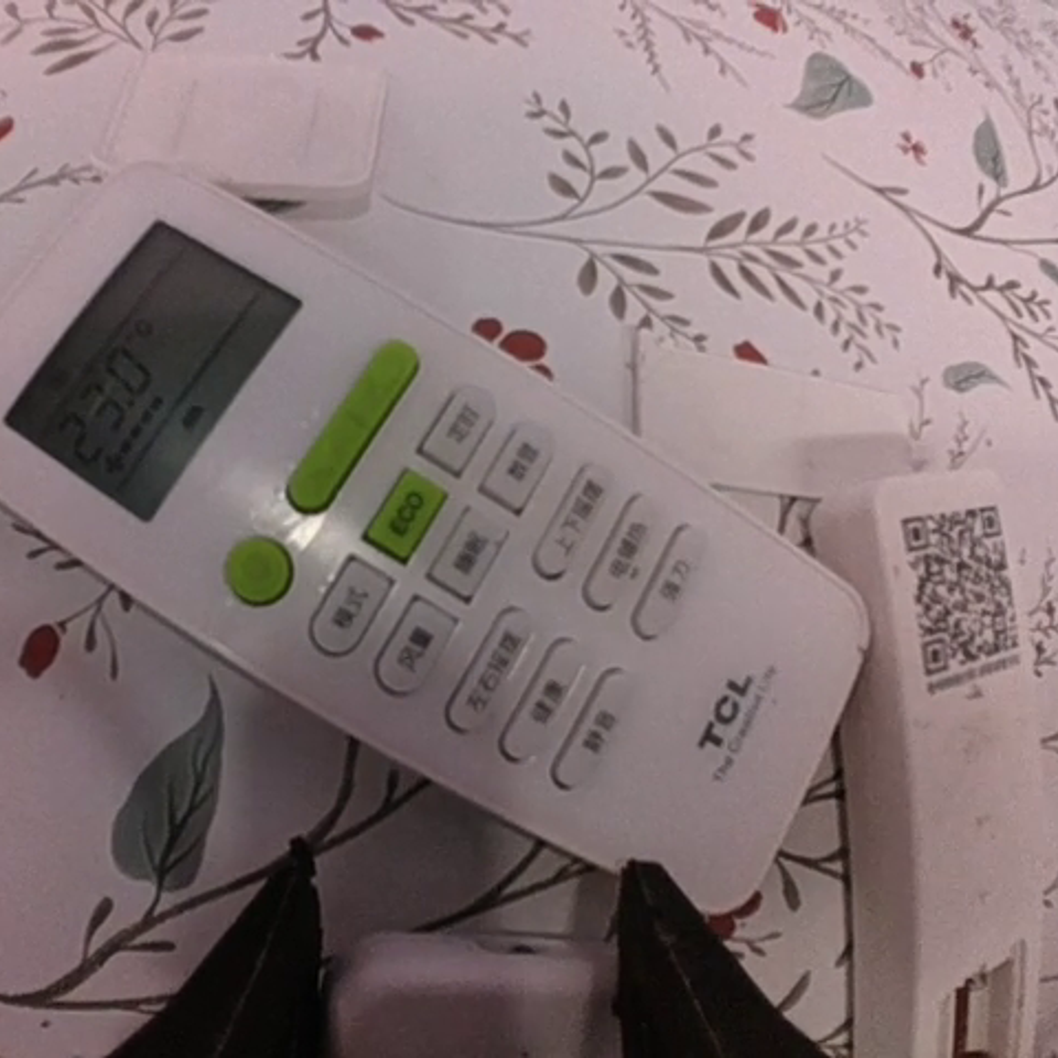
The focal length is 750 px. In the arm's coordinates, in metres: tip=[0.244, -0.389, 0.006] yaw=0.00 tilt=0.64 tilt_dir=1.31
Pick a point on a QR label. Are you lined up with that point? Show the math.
QR label: at (966, 618)
Spot straight below the gripper: (458, 878)
Gap right in the image ~ 0.081 m
Gap up in the image ~ 0.037 m
Image right, in the arm's axes = (cos(yaw), sin(yaw)) = (cos(0.00), sin(0.00)) = (1.000, 0.000)
Image up, in the arm's axes = (-sin(yaw), cos(yaw)) = (0.000, 1.000)
Move = gap right * image right + gap up * image up = 0.081 * (1.000, 0.000) + 0.037 * (0.000, 1.000) = (0.081, 0.037) m
New position = tip + move = (0.244, -0.389) + (0.081, 0.037) = (0.325, -0.352) m
Distance to move = sqrt(0.081**2 + 0.037**2) = 0.089 m
Lined up (within 0.02 m)? 0.089 >= 0.02, so no
